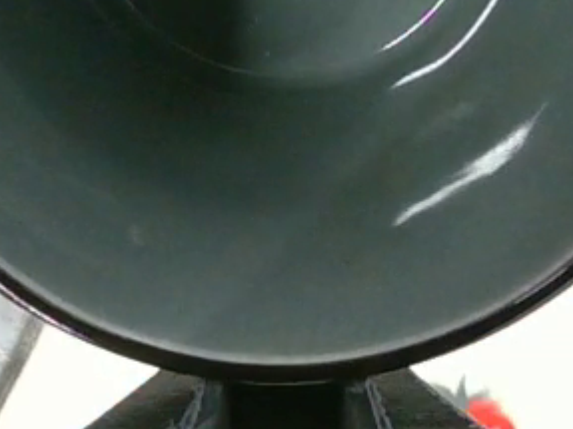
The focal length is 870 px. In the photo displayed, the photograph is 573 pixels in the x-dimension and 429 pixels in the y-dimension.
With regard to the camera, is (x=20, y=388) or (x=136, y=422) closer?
(x=136, y=422)

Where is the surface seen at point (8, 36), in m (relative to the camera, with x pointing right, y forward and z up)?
(-0.033, 0.105, 0.021)

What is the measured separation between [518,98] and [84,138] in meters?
0.055

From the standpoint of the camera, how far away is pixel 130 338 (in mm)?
97

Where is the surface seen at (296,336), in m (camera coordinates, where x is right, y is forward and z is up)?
(0.001, 0.102, -0.014)

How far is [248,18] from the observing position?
0.405ft

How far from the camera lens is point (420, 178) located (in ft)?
0.369

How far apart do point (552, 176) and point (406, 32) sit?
0.033m

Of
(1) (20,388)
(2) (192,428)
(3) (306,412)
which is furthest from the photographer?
(1) (20,388)

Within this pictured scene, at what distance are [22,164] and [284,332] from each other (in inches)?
1.42

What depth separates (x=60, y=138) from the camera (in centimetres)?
10.6

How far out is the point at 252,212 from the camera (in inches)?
4.46

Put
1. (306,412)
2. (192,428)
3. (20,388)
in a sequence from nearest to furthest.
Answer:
1. (192,428)
2. (306,412)
3. (20,388)

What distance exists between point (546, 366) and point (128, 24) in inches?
9.48

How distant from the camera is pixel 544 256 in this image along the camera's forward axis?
97 mm

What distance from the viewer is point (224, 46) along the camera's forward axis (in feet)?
0.411

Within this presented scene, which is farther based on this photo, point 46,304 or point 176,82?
point 176,82

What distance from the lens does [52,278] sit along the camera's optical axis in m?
0.095

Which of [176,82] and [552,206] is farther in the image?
[176,82]

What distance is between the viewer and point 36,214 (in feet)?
0.322

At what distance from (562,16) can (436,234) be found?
31mm

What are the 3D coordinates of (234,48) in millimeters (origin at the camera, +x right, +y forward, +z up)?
(-7, 125, 24)

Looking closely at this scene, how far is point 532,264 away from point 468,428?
2.1 centimetres
